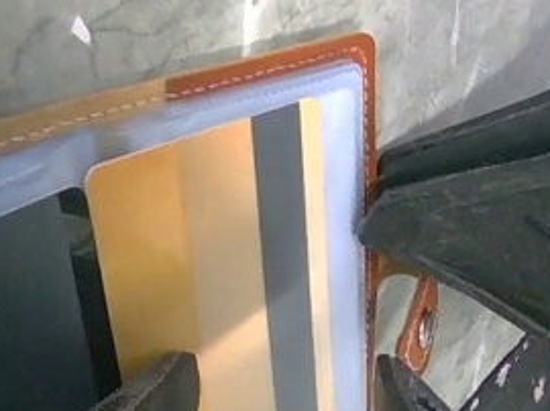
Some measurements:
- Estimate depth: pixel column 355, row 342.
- 0.191 m
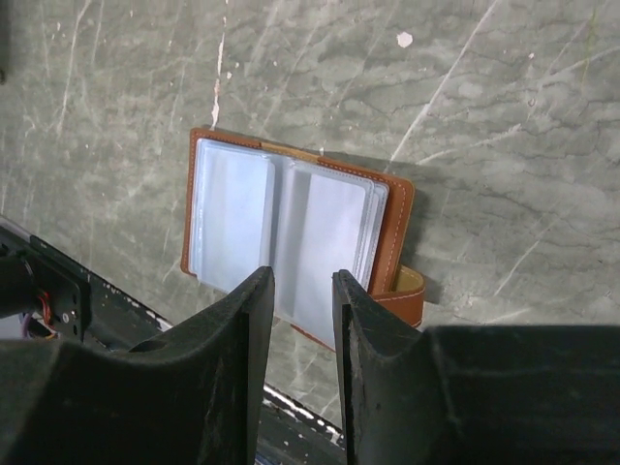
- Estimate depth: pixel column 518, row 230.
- 0.167 m
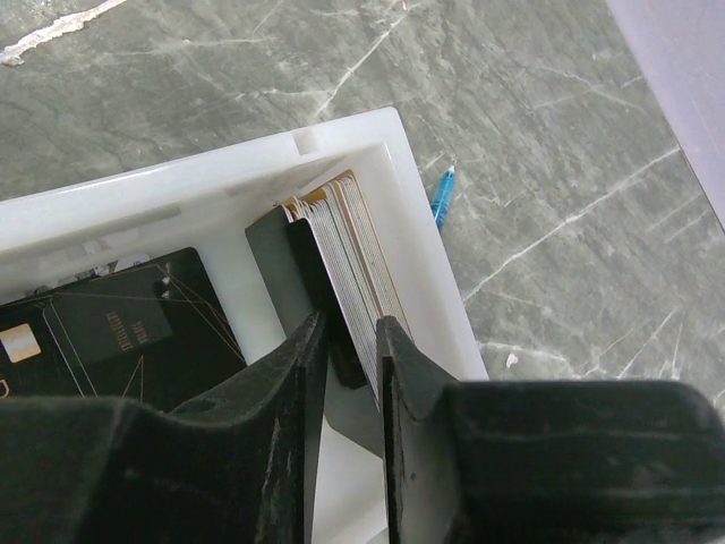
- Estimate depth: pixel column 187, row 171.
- 0.114 m
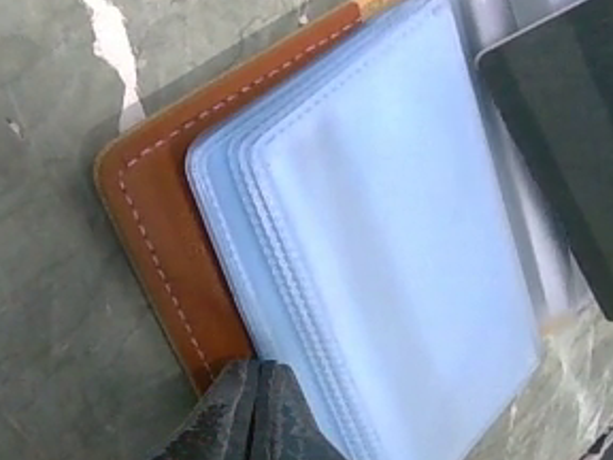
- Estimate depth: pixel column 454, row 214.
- 0.163 m
